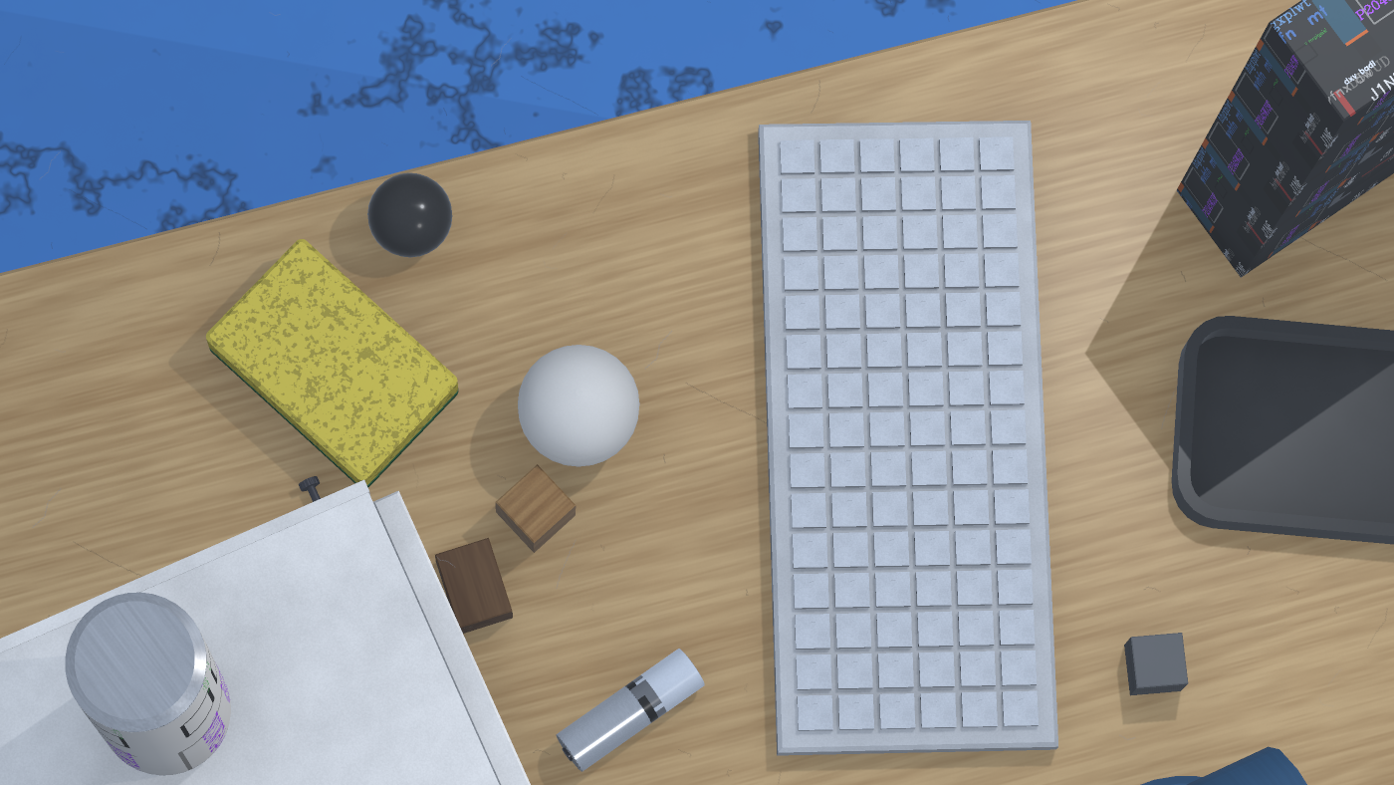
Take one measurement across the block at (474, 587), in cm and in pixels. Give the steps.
True size ≈ 3.9 cm
Opposite edges: (461, 546), (486, 625)
Apparent size = √((486 - 461)² + (625 - 546)²) = 83 px
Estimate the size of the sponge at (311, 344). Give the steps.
True size ≈ 10.5 cm
Opposite edges: (250, 288), (415, 438)
Apparent size = √((415 - 250)² + (438 - 288)²) = 223 px
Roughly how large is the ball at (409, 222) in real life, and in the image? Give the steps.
True size ≈ 3.9 cm
Opposite edges: (409, 172), (409, 256)
Apparent size = 256 - 172 = 84 px
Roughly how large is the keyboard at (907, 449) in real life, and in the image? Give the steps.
True size ≈ 30.2 cm
Opposite edges: (898, 122), (917, 752)
Apparent size = √((917 - 898)² + (752 - 122)²) = 630 px
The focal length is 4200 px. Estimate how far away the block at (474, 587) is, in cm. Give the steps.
Depth = focal length · true size / apparent size = 4200 · 3.9 / 83 = 197.3 cm
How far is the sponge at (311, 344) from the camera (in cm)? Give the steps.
Depth = focal length · true size / apparent size = 4200 · 10.5 / 223 = 197.8 cm
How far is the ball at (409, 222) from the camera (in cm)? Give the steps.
Depth = focal length · true size / apparent size = 4200 · 3.9 / 84 = 195.0 cm
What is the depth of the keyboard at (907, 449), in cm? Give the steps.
Depth = focal length · true size / apparent size = 4200 · 30.2 / 630 = 201.3 cm
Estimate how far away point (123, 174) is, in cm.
284.0
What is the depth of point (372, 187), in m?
2.003
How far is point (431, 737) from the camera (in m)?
1.708
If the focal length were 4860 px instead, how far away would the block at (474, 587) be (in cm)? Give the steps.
Depth = focal length · true size / apparent size = 4860 · 3.9 / 83 = 228.4 cm
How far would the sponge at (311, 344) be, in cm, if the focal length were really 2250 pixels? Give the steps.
Depth = focal length · true size / apparent size = 2250 · 10.5 / 223 = 105.9 cm
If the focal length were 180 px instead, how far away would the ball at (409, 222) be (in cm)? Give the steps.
Depth = focal length · true size / apparent size = 180 · 3.9 / 84 = 8.4 cm
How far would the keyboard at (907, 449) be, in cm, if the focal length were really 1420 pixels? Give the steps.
Depth = focal length · true size / apparent size = 1420 · 30.2 / 630 = 68.1 cm
